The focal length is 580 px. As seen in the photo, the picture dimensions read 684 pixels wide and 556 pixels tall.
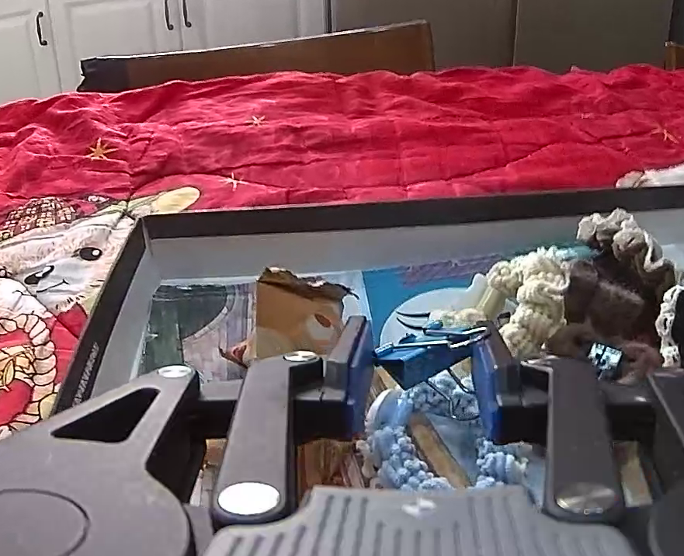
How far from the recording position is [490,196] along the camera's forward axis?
0.287 m

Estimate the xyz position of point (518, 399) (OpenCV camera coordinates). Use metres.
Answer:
(0.030, 0.022, 0.098)

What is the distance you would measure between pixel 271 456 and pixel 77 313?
249mm

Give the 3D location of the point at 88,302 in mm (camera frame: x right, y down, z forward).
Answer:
(-137, 17, 292)

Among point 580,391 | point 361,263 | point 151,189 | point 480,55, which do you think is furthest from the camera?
point 480,55

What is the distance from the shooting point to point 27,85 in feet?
5.459

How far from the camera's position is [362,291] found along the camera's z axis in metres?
0.280

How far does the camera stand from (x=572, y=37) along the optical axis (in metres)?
1.286

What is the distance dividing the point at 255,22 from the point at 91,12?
53.5cm

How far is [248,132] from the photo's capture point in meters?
0.440

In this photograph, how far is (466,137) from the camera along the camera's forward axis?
425 mm

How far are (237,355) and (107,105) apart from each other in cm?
36.1

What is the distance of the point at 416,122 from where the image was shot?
0.440m

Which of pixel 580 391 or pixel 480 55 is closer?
pixel 580 391

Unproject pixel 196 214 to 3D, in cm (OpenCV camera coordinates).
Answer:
(-7.4, -3.0, 28.6)

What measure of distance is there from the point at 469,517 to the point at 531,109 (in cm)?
47.4

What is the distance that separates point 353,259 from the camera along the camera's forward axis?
0.292 meters

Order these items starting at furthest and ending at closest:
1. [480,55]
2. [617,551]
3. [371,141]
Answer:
1. [480,55]
2. [371,141]
3. [617,551]

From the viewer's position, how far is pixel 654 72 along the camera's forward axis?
1.767 ft

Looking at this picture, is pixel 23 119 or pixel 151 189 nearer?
pixel 151 189

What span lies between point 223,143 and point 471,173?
7.51 inches

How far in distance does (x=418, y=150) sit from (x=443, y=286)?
0.168m

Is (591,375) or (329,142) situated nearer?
(591,375)
